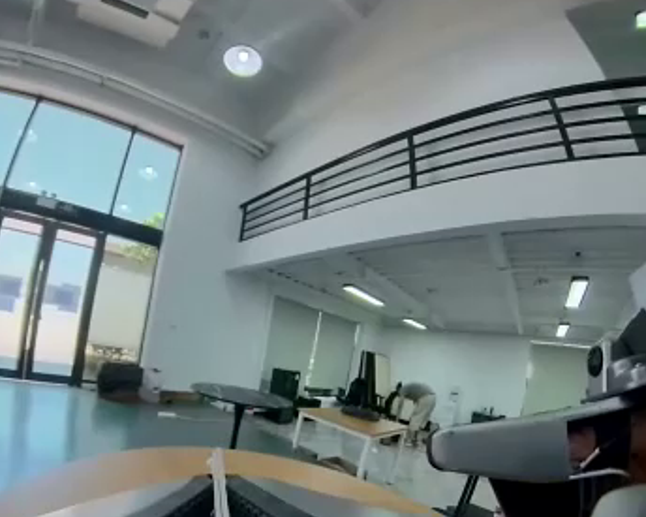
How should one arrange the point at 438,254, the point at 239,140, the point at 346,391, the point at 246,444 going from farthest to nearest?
the point at 346,391, the point at 239,140, the point at 438,254, the point at 246,444

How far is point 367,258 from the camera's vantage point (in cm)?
398.9

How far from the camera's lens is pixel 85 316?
2.871 m

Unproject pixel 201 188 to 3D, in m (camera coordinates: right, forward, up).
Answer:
(-1.859, 4.445, 1.210)

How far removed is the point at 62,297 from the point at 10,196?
159.6cm

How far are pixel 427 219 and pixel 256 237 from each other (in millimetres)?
2420

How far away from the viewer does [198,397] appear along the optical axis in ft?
12.341

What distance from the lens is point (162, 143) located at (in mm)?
4250

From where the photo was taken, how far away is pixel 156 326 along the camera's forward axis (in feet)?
11.456

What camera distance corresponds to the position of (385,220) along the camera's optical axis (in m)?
2.898

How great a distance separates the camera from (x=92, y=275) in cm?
307.6

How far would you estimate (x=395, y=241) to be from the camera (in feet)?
9.460

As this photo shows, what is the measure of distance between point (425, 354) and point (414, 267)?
3469 mm

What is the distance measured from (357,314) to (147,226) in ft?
16.729

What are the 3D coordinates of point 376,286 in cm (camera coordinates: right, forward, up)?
(84.5, 472.5, -42.3)

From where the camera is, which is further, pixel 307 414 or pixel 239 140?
pixel 239 140

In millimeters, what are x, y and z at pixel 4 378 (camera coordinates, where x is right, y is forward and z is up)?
(-3840, 1822, -1242)

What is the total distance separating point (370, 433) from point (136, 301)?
11.612 ft

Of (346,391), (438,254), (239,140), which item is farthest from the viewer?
(346,391)

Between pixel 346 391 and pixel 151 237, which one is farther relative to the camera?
pixel 346 391

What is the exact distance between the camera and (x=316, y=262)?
433.5 centimetres

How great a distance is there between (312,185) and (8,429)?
4267mm

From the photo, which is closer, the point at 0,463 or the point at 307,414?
the point at 0,463
